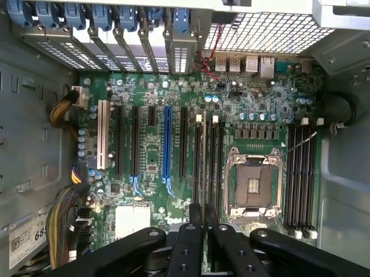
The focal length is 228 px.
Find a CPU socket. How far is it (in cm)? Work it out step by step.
Position in the image: (254, 184)
Edge pixels: (253, 154), (253, 216)
Span in pixels = 216 - 154 = 62 px
Actual span ~ 8.2 cm
Depth = focal length * actual span / span in pixels = 228 * 8.2 / 62 = 30.2 cm
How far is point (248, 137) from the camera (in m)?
0.296
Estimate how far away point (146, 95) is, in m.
0.295
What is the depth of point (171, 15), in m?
0.178
